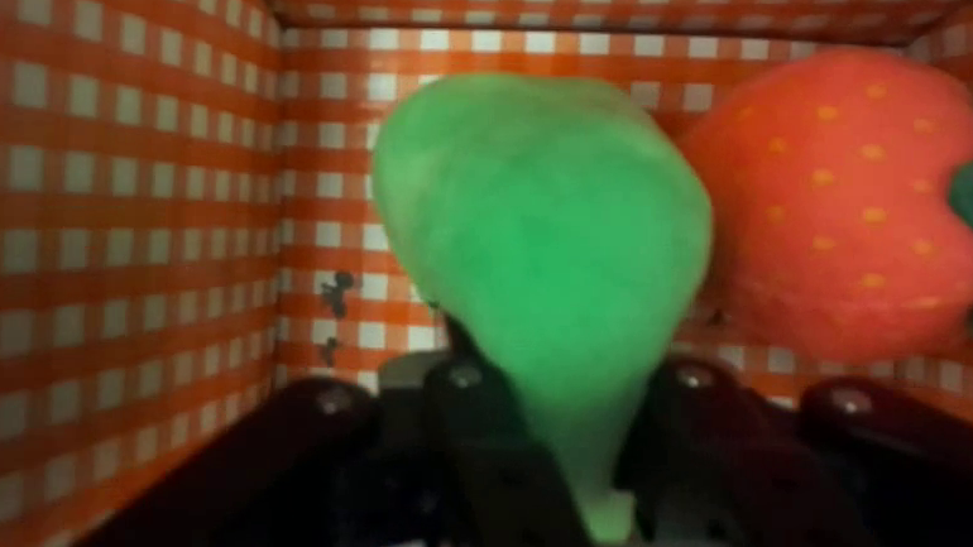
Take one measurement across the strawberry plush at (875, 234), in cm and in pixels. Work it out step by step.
True size ~ 5.1 cm
Edge pixels: (826, 52), (909, 357)
Size in the image = sqrt((909 - 826)**2 + (357 - 52)**2) = 316 px
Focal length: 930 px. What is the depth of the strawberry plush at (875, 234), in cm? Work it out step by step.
Depth = focal length * true size / size in the image = 930 * 5.1 / 316 = 15.0 cm
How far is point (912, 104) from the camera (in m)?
0.144
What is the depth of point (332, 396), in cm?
12.0
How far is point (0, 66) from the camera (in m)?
0.113
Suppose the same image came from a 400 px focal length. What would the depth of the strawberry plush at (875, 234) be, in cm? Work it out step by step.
Depth = focal length * true size / size in the image = 400 * 5.1 / 316 = 6.5 cm
